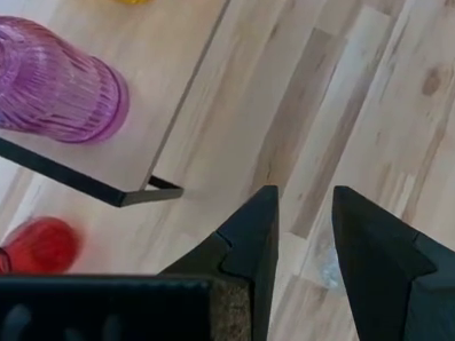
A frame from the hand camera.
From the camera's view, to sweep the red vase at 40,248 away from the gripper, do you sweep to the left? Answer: yes
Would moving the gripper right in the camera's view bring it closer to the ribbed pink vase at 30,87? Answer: no
